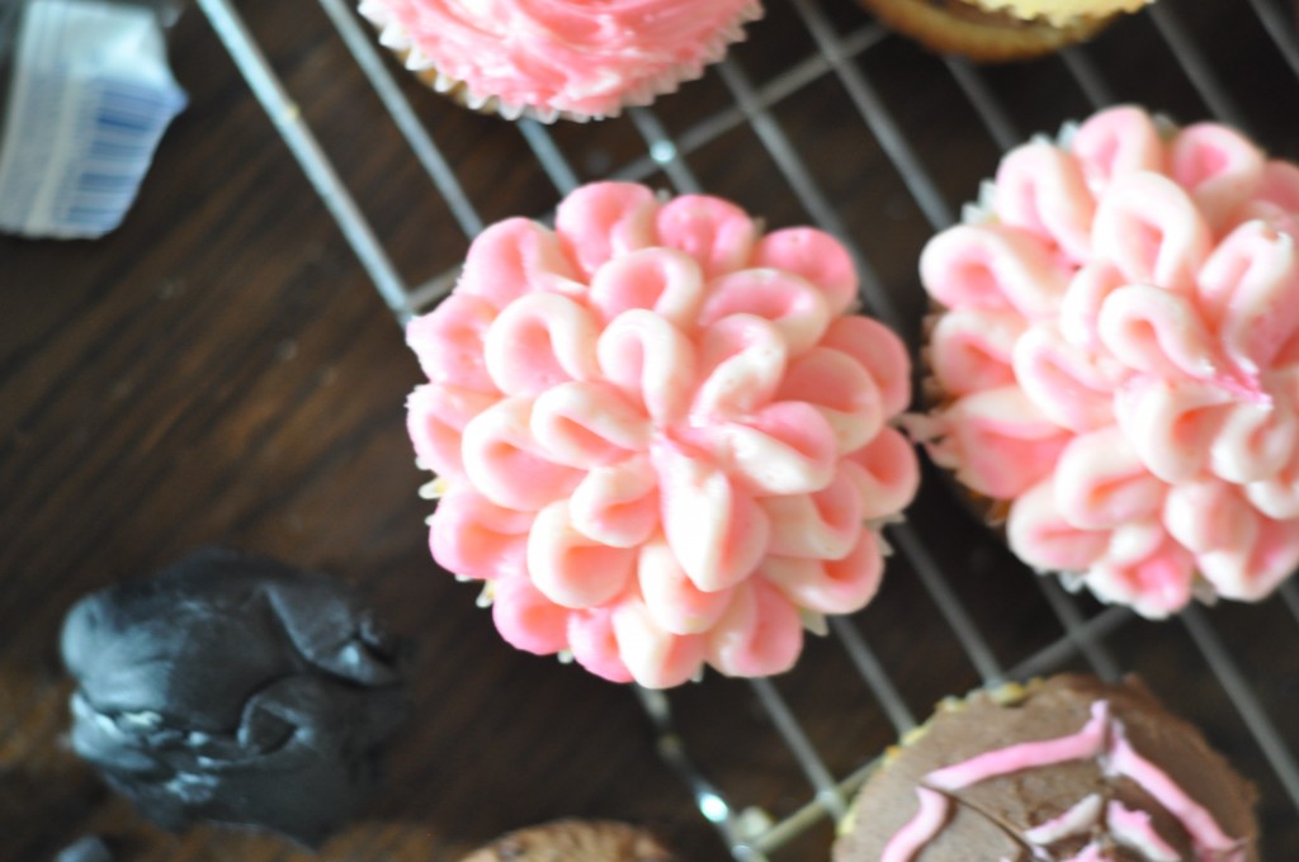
From the viewpoint of this photo, the cupcake at (x=660, y=432) is 263 mm away.
The icing petal at (x=1166, y=337) is at a depth of 266 mm.
The distance between the lens and the surface at (x=91, y=142) is 298 mm.
Looking at the surface at (x=906, y=133) and the surface at (x=1217, y=391), the one further back is the surface at (x=906, y=133).
